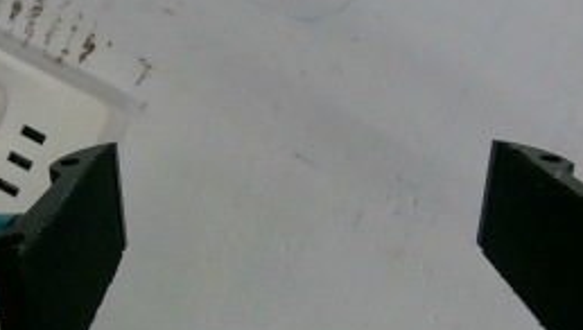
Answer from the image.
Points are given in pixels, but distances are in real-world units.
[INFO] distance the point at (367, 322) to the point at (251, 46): 151 mm
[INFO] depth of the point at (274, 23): 252 mm
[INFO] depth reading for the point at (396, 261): 254 mm
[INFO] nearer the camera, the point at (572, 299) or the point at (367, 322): the point at (572, 299)
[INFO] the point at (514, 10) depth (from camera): 255 mm
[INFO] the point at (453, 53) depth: 254 mm
